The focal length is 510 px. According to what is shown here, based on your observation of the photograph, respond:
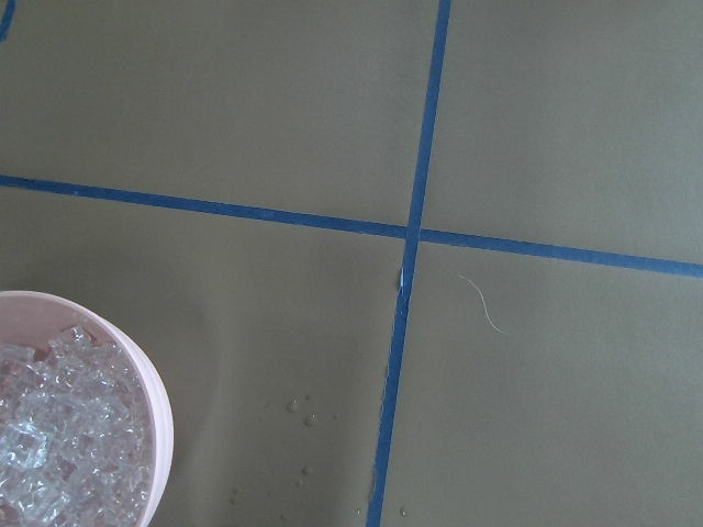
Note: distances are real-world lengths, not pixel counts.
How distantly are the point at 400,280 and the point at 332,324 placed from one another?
6.4 centimetres

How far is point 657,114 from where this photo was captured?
418 mm

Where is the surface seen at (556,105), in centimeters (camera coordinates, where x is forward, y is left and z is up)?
(42.4, -17.0, 13.0)

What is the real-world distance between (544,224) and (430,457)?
0.202 metres

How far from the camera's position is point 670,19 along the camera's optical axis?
433 mm

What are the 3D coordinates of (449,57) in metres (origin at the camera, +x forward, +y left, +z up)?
(0.438, -0.084, 0.176)

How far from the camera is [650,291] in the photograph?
0.392m

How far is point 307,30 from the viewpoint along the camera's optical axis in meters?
0.452

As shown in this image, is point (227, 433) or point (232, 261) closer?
point (227, 433)

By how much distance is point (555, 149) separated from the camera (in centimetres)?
41.7

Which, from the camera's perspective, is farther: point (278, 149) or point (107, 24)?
point (107, 24)

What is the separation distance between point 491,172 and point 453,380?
17.0 centimetres

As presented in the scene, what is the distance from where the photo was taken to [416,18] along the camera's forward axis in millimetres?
448

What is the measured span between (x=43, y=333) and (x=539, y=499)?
1.266 feet

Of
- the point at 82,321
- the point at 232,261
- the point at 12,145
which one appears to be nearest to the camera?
the point at 82,321

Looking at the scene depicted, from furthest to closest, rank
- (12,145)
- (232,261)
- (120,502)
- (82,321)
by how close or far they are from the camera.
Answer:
(12,145), (232,261), (82,321), (120,502)

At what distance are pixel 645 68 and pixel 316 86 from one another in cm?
27.8

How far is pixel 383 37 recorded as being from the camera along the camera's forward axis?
0.446 metres

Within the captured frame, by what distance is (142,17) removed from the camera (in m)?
0.465

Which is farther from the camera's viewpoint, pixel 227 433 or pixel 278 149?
pixel 278 149

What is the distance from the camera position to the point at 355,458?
383mm

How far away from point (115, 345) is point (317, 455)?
0.171m

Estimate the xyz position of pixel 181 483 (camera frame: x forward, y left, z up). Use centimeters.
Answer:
(38.7, 13.0, -16.9)
